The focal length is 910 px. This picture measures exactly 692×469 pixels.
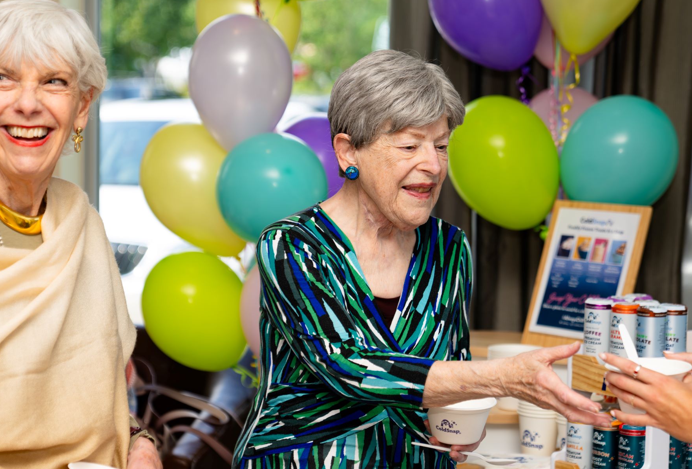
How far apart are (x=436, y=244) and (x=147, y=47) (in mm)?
3068

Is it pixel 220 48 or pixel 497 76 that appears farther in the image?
pixel 497 76

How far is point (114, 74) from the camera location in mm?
4420

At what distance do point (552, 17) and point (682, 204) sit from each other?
74 centimetres

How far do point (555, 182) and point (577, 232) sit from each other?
0.17 m

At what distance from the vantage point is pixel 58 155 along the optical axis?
150cm

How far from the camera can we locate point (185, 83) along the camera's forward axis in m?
4.42

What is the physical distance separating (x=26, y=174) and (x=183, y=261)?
4.81 ft

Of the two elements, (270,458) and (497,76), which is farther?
(497,76)

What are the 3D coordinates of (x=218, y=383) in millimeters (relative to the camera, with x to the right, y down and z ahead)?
(-497, 580, 3493)

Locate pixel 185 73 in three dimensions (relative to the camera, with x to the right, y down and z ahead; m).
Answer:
(-0.76, -0.76, 4.30)

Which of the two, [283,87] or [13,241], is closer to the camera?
[13,241]

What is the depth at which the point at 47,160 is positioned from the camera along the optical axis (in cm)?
146

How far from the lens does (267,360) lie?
1.64m

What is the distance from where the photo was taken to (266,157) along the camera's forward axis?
251cm

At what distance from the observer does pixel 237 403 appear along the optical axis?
326 centimetres

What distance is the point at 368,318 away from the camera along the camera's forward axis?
5.05 feet

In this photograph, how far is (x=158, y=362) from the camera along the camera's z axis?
135 inches

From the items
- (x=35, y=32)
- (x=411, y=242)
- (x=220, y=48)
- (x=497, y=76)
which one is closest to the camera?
(x=35, y=32)

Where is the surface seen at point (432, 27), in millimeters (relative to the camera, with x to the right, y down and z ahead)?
(320, -764, 3386)

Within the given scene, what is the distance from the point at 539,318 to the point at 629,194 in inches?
18.2

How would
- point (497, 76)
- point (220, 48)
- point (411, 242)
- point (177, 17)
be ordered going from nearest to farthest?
1. point (411, 242)
2. point (220, 48)
3. point (497, 76)
4. point (177, 17)

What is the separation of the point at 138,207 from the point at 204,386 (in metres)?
1.28
